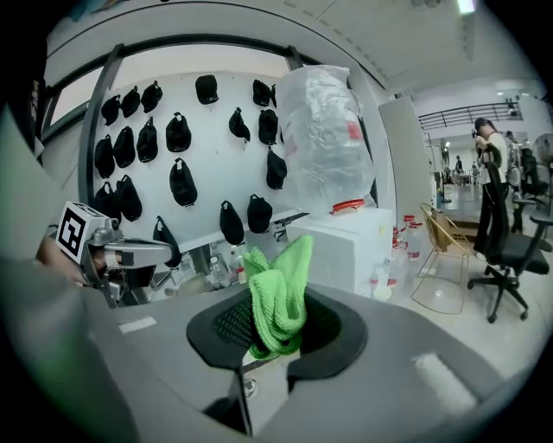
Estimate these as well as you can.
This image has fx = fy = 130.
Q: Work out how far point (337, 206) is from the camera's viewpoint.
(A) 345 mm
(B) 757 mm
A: A
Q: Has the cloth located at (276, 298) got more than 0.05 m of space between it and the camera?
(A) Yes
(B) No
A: A
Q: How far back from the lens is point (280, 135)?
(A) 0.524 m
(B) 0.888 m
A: B
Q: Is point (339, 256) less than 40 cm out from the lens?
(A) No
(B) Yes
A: B
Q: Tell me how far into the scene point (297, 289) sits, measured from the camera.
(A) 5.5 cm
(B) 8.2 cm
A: B
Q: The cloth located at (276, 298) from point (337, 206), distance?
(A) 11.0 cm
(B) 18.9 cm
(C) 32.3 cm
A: C
